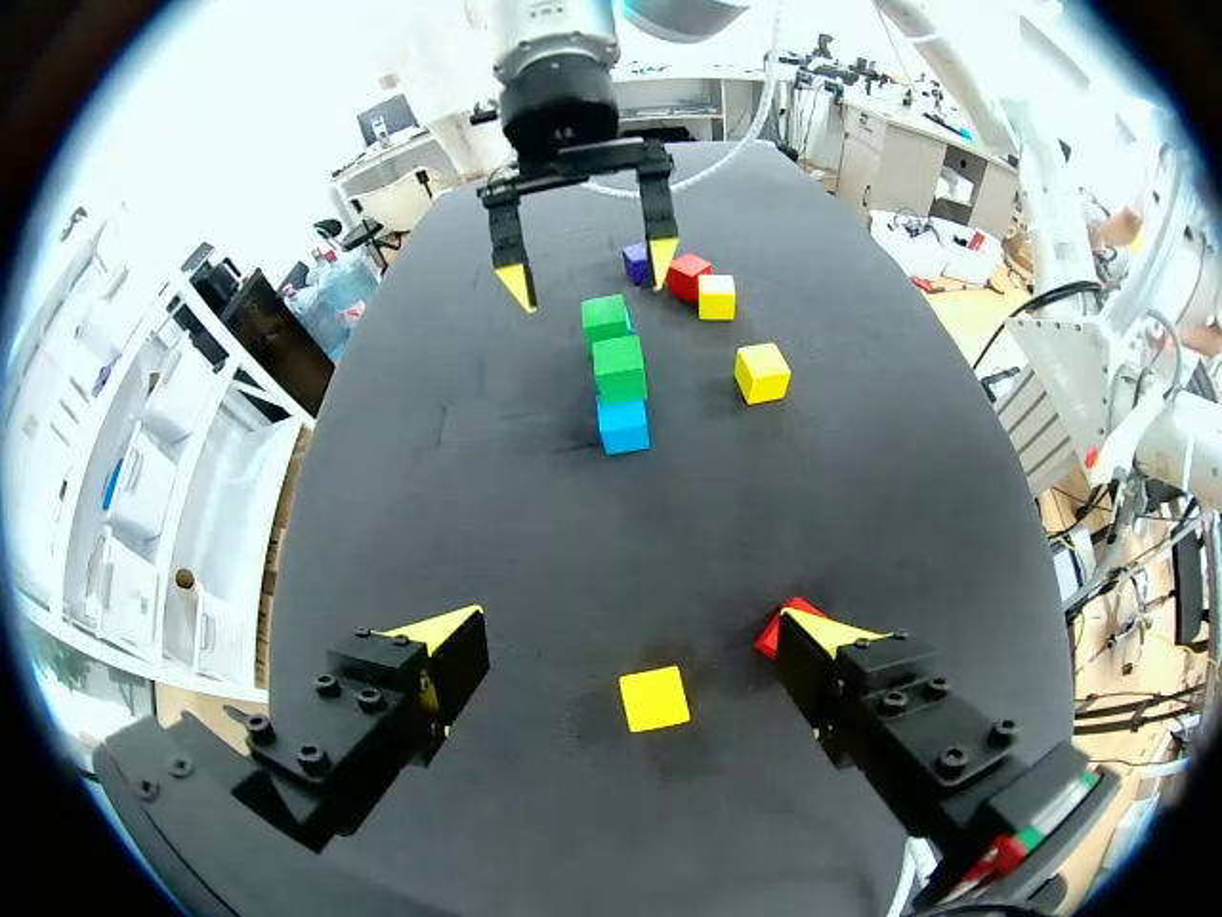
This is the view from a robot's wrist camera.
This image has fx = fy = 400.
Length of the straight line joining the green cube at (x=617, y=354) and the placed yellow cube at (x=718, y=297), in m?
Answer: 0.126 m
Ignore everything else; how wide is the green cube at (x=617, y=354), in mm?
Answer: 31 mm
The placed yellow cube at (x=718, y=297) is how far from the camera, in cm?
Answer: 30.7 cm
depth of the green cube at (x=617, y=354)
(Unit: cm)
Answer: 24.3 cm
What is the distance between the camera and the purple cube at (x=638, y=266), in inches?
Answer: 13.6 in
